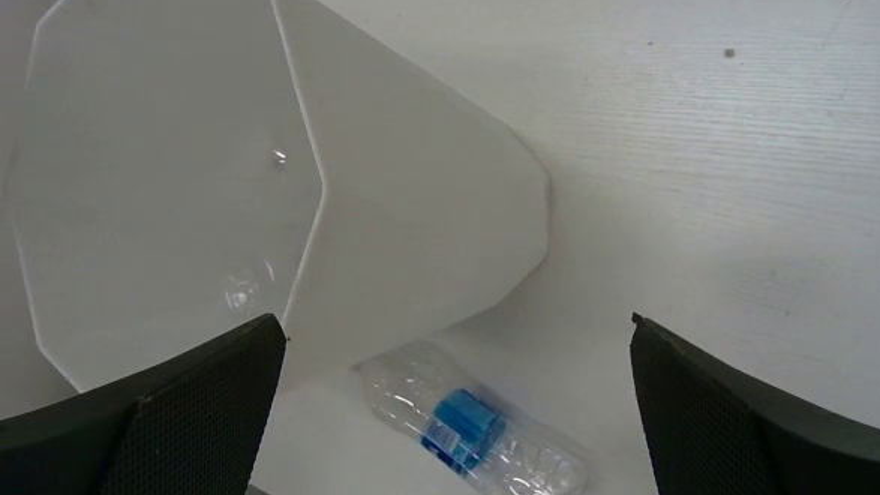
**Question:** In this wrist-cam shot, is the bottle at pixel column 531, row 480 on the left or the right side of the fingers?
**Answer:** right

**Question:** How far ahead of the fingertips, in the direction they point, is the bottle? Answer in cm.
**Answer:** 8.3cm

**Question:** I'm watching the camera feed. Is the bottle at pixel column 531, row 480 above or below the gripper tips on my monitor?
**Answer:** below

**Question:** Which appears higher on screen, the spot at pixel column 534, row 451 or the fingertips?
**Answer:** the fingertips

